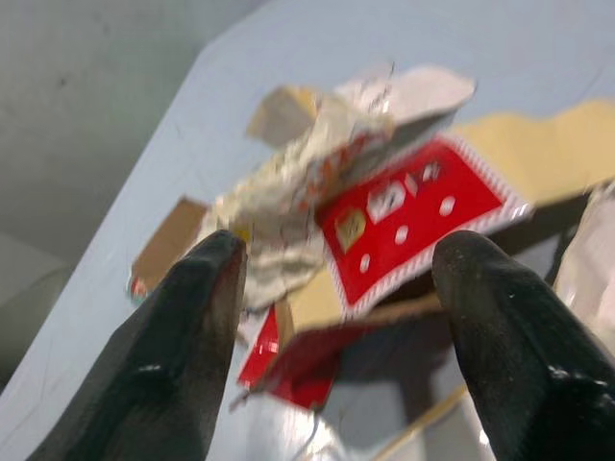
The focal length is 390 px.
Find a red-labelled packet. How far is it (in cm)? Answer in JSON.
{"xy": [382, 226], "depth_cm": 17.9}
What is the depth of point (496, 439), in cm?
7.3
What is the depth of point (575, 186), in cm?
14.5
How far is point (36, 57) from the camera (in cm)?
86.2
